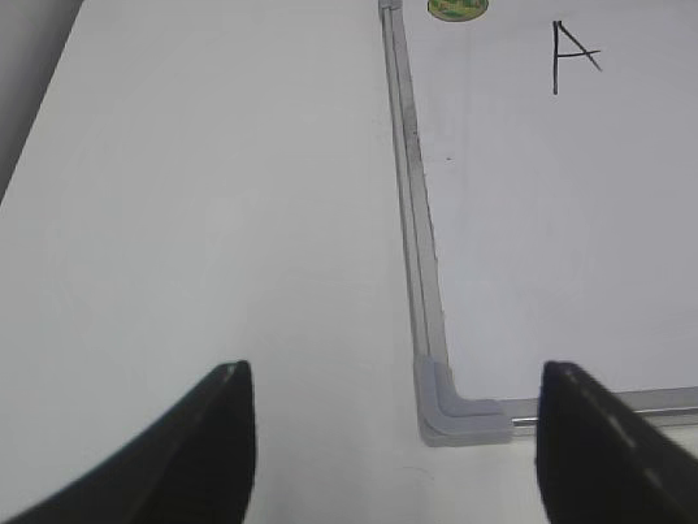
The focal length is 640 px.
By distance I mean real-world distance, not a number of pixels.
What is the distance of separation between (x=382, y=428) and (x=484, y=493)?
0.201 feet

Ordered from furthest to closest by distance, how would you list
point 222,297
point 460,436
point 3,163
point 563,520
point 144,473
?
1. point 3,163
2. point 222,297
3. point 460,436
4. point 563,520
5. point 144,473

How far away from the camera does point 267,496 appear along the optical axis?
0.34 metres

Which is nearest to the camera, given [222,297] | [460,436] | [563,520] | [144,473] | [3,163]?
[144,473]

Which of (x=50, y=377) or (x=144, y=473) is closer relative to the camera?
(x=144, y=473)

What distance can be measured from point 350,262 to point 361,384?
8.7 cm

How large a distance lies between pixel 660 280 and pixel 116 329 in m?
0.34

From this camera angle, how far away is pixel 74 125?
0.53 m

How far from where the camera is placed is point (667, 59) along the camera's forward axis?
0.50 meters

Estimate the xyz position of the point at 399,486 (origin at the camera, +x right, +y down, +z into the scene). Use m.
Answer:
(0.026, 0.114, 0.331)

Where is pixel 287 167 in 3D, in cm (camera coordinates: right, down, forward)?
(-4.5, -7.1, 47.6)

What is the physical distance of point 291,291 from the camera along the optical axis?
409 millimetres

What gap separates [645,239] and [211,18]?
43.5 cm

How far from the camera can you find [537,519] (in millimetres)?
314

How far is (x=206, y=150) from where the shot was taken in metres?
0.50

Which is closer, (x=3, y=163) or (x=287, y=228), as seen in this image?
(x=287, y=228)

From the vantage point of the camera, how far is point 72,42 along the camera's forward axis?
60.5 centimetres

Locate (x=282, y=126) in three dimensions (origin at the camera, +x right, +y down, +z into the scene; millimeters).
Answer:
(-52, -107, 503)

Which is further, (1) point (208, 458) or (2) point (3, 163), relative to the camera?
(2) point (3, 163)

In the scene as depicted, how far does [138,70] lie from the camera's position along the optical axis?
567mm

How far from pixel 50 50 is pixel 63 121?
149mm

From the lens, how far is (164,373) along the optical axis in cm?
38.5

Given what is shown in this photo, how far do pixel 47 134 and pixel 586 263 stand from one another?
1.401 ft
